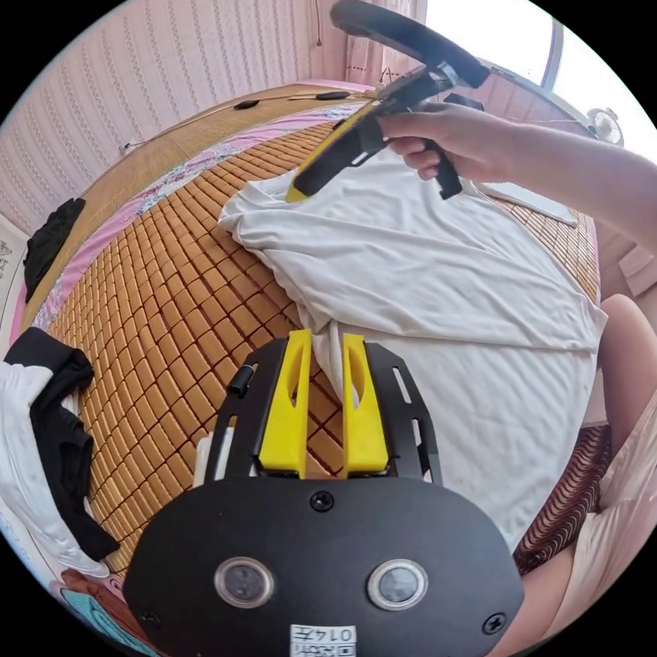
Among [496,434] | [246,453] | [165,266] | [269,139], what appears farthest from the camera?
[269,139]

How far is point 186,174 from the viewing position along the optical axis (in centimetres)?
44.0

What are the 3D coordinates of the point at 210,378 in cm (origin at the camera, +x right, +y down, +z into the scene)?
(-13.9, 5.8, 23.0)

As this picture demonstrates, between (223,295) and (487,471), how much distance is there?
402mm

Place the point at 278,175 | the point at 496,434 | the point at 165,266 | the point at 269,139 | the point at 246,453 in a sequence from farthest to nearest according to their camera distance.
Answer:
1. the point at 269,139
2. the point at 278,175
3. the point at 165,266
4. the point at 496,434
5. the point at 246,453

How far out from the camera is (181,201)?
1.261 ft

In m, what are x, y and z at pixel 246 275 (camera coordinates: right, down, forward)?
(-0.114, -0.074, 0.286)

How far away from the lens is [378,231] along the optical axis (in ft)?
0.990

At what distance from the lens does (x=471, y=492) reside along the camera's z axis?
0.171 metres

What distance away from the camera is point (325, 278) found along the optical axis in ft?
0.895

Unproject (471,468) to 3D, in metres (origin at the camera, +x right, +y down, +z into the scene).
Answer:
(0.162, 0.158, 0.183)

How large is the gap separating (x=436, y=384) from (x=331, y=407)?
0.120 m

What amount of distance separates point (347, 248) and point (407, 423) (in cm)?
26.4

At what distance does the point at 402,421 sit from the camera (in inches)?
2.82

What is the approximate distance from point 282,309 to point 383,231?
19.0 cm

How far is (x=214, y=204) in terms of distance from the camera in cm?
36.0

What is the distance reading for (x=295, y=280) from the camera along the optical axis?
271mm

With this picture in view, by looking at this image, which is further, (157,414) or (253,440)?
(157,414)

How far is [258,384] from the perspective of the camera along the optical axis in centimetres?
8.5

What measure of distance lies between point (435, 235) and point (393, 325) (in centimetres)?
17.9

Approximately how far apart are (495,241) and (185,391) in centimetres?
52.5

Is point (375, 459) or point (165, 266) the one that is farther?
point (165, 266)
